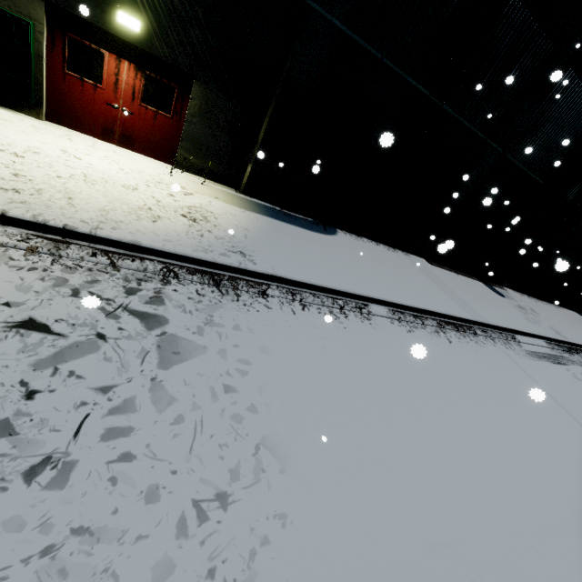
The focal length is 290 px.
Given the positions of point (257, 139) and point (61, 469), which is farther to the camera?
point (257, 139)

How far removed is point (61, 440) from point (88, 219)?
3565mm

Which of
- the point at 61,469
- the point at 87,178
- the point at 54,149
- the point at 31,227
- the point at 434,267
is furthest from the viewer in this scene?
the point at 434,267

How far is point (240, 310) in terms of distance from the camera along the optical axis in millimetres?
5023

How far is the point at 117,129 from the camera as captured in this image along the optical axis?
765 centimetres

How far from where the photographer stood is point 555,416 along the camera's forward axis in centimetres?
711

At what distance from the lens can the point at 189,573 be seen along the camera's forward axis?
222cm

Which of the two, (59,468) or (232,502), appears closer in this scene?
(59,468)

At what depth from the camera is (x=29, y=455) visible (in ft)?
7.75

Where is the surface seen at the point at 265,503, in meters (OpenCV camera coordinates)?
(-0.24, 2.07, 2.83)

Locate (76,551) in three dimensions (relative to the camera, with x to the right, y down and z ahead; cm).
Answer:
(-152, 185, 207)

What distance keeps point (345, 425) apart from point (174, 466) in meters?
2.27

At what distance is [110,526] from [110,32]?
9.14m

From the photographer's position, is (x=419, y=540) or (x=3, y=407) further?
(x=419, y=540)

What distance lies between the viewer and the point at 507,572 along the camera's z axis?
11.0 ft

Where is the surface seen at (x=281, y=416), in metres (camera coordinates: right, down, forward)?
(-0.12, 1.59, 3.68)

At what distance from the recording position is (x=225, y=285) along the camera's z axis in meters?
5.32

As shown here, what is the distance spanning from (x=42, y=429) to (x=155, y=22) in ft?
27.4

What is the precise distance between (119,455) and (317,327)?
3737mm

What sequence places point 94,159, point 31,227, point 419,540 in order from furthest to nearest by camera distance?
1. point 94,159
2. point 31,227
3. point 419,540

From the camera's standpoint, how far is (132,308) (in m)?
4.03

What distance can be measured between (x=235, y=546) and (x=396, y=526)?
1.84m

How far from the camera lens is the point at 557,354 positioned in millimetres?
11680
